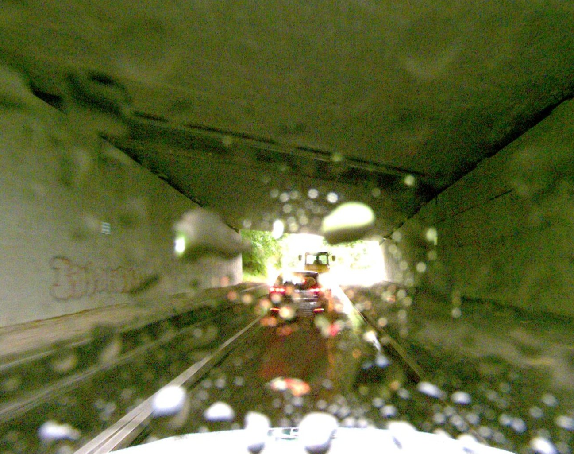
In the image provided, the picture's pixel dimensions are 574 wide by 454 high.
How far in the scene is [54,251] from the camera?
493 inches

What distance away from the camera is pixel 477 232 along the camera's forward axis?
17.3 m

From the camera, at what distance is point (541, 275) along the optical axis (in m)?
12.1

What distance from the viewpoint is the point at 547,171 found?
1197 cm

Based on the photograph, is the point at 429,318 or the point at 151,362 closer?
the point at 151,362

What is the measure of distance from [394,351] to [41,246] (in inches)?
392

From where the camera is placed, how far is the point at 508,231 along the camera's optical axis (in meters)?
14.4

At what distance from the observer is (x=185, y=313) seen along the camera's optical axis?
1467cm

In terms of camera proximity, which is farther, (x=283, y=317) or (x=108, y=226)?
(x=108, y=226)

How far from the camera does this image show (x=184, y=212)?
24.4 m

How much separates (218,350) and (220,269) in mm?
24346

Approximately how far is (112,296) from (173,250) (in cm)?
680

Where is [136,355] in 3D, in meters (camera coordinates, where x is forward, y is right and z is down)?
(7.62, -2.72, 2.30)

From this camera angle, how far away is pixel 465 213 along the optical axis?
61.5 ft

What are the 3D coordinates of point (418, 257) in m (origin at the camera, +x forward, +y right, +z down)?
(28.06, 8.71, 2.02)

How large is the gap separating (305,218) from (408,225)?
7851 millimetres

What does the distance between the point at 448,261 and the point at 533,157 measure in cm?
1117

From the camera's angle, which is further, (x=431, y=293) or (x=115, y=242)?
(x=431, y=293)

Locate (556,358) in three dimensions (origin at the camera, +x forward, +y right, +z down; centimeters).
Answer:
(610, 398, 191)

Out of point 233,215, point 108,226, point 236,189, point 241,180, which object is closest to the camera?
point 108,226

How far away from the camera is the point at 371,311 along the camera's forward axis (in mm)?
13613

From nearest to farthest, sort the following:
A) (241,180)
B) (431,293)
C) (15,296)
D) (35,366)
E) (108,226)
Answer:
(35,366)
(15,296)
(108,226)
(431,293)
(241,180)

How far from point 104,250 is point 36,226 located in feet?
11.6
